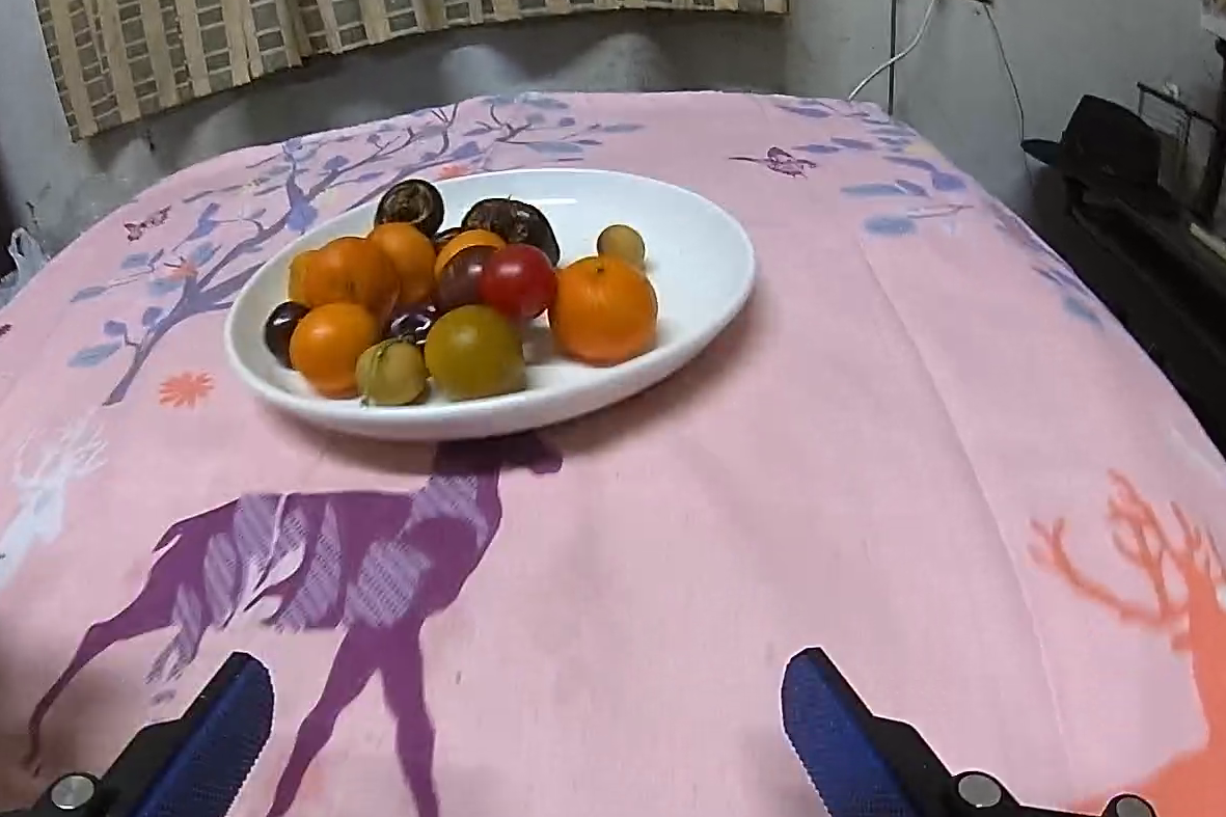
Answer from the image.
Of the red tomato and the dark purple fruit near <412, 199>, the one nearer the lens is the red tomato.
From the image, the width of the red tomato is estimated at 3.0 cm.
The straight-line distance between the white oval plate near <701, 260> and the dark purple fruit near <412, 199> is 15.5 cm.
